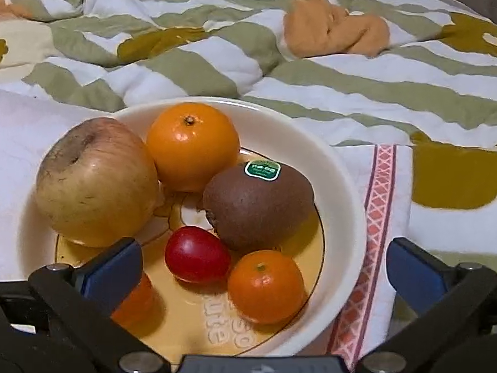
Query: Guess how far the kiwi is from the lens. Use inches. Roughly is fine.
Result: about 8 in
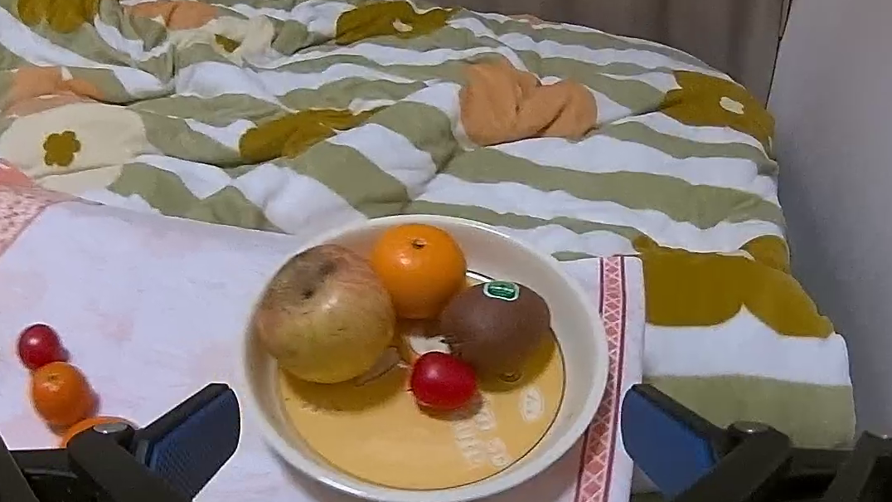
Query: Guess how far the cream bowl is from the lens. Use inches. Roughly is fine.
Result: about 13 in
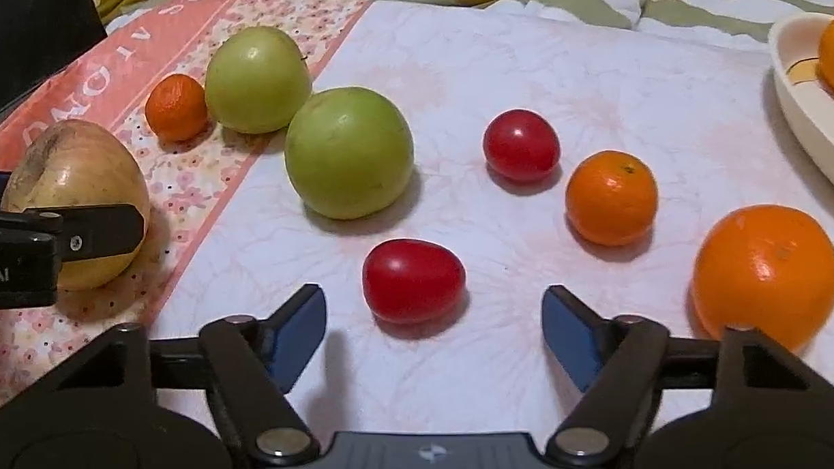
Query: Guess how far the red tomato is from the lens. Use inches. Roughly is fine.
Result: about 6 in
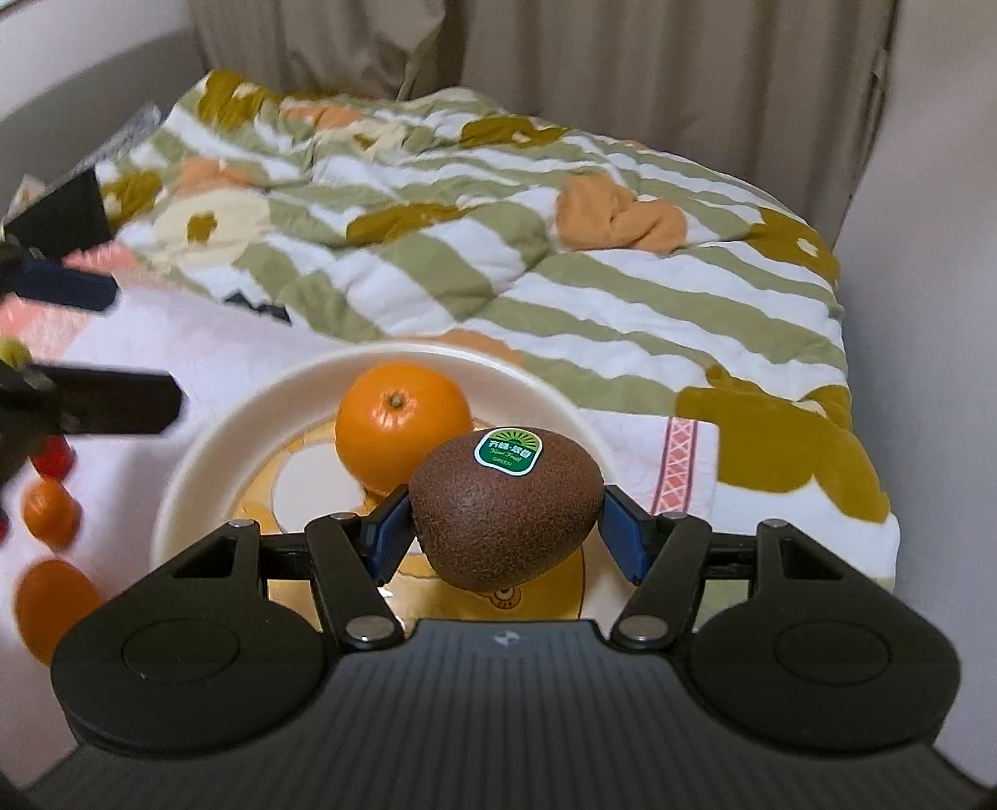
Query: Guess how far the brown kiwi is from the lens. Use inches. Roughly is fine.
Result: about 4 in
